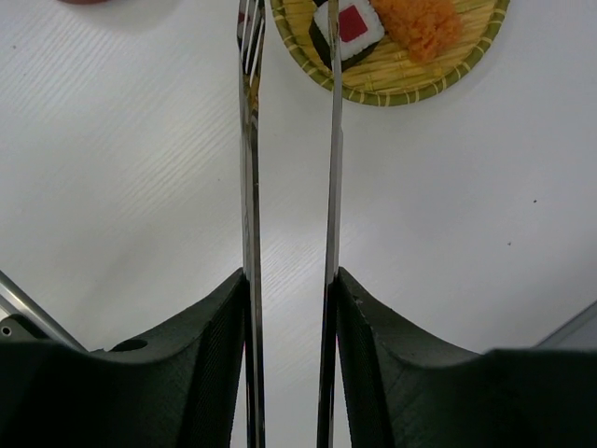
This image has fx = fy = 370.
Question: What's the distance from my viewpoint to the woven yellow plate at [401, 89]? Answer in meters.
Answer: Close to 0.282 m.

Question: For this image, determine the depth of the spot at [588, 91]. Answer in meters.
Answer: Its depth is about 0.298 m.

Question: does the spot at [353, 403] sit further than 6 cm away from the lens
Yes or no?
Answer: yes

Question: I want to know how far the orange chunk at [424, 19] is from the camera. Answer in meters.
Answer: About 0.248 m.

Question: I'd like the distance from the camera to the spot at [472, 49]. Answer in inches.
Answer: The spot at [472, 49] sits about 10.8 in away.

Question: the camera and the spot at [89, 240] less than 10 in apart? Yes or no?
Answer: no

